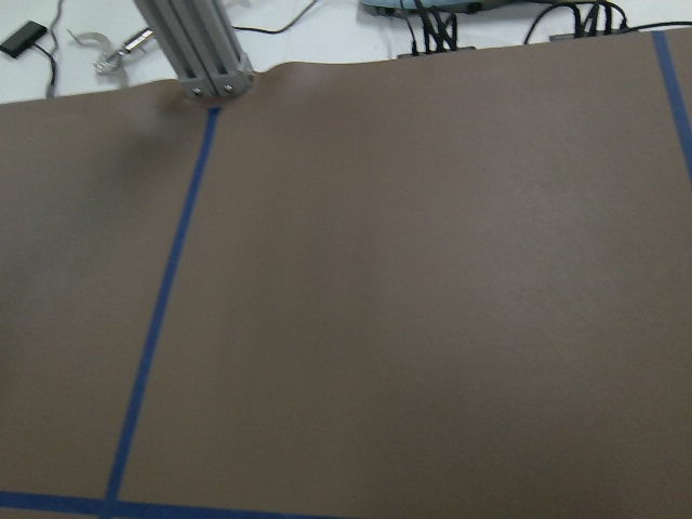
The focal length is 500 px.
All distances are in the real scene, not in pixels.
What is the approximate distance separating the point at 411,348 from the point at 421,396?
0.034 meters

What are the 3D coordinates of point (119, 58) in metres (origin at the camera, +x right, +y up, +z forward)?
(-0.371, 0.325, 0.814)

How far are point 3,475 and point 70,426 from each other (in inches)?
2.26

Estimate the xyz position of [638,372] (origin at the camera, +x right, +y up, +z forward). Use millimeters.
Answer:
(183, -72, 312)

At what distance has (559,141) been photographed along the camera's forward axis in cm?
41.5

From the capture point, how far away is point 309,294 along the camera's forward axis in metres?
0.391

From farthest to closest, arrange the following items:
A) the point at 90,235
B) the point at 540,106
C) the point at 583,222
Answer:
1. the point at 90,235
2. the point at 540,106
3. the point at 583,222

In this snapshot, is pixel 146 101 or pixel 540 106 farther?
pixel 146 101

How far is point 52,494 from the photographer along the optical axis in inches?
13.86

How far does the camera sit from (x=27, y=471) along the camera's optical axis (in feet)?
1.196

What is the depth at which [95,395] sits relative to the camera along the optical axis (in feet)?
1.264

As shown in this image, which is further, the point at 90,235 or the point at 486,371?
the point at 90,235

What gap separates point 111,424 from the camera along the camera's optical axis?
1.215ft

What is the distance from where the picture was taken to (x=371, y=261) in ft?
1.295

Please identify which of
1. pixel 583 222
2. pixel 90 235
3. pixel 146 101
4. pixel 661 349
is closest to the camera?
pixel 661 349

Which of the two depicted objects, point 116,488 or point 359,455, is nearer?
point 359,455

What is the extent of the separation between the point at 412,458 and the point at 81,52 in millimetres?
884

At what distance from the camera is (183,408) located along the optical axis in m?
0.365

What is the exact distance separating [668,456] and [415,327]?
0.167 meters

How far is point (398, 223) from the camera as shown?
407 millimetres

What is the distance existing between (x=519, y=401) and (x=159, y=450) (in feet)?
0.817

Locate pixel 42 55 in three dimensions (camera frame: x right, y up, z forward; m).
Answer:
(-0.540, 0.360, 0.884)

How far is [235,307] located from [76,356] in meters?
0.139
